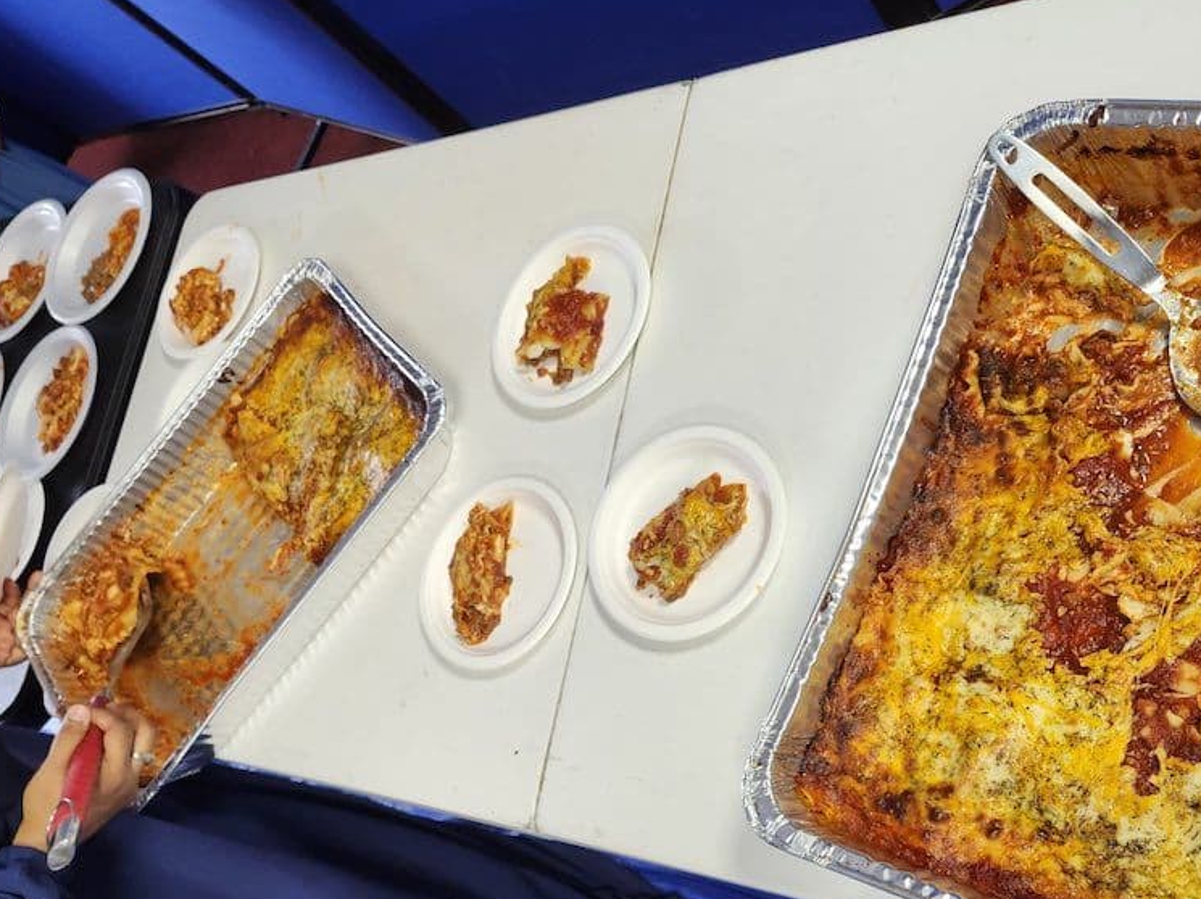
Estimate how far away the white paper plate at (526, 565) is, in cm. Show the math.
Edges: (500, 479), (499, 672)
Actual span: about 30.6 cm
Span in the image = sqrt((500 - 499)^2 + (672 - 479)^2) = 193 px
Focal length: about 1070 px
Depth = focal length * actual span / span in the image = 1070 * 30.6 / 193 = 169.6 cm
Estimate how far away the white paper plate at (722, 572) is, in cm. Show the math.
Edges: (688, 426), (687, 645)
Actual span: about 31.2 cm
Span in the image = sqrt((688 - 687)^2 + (645 - 426)^2) = 219 px
Depth = focal length * actual span / span in the image = 1070 * 31.2 / 219 = 152.4 cm
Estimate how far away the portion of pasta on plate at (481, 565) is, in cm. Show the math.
Edges: (481, 502), (477, 646)
Actual span: about 23.2 cm
Span in the image = sqrt((481 - 477)^2 + (646 - 502)^2) = 144 px
Depth = focal length * actual span / span in the image = 1070 * 23.2 / 144 = 172.4 cm
